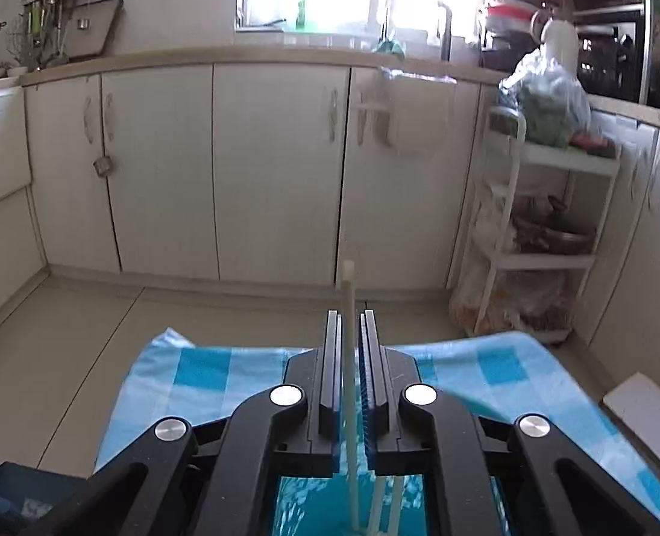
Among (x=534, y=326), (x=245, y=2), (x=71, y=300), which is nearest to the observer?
(x=534, y=326)

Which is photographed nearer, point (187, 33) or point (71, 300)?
point (71, 300)

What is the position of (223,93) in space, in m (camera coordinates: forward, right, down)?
(0.883, -0.291, -0.460)

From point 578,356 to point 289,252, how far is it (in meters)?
0.972

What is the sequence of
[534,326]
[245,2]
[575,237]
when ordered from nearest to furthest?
1. [575,237]
2. [534,326]
3. [245,2]

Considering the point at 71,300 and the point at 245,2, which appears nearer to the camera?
the point at 71,300

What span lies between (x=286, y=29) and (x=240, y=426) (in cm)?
156.1

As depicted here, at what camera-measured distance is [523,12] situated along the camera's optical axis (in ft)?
2.967

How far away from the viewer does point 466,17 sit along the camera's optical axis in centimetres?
125.1

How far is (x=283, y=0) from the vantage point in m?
1.225

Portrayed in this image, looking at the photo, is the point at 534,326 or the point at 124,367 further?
the point at 534,326

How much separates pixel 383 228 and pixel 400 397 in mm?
1018

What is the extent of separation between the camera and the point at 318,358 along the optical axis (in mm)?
103

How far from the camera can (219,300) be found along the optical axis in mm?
1195

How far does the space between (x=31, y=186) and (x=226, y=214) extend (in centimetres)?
75.9

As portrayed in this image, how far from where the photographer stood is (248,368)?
0.377m

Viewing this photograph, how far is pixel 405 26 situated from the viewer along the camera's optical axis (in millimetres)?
1280

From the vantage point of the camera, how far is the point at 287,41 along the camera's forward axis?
4.202 ft

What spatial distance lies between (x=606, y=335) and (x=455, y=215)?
1.946 ft

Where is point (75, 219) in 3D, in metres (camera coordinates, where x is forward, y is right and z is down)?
(1.043, -0.874, -0.140)

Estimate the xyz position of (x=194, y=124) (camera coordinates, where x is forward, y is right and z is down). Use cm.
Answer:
(92.1, -37.9, -38.8)

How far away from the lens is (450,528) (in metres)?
0.047

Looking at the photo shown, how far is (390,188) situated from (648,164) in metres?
0.729
